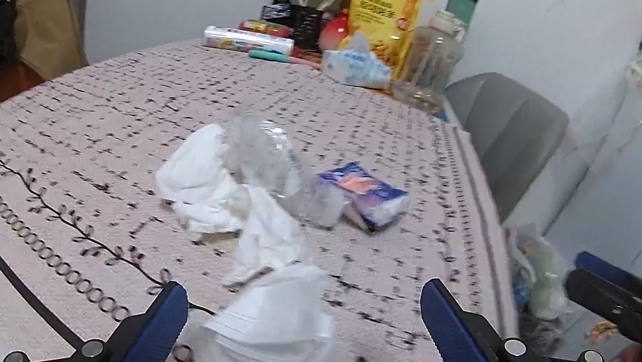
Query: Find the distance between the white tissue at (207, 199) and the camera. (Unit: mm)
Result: Approximately 217 mm.
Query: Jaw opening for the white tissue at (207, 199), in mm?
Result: Approximately 52 mm.
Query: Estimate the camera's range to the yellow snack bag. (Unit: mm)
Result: Approximately 693 mm.
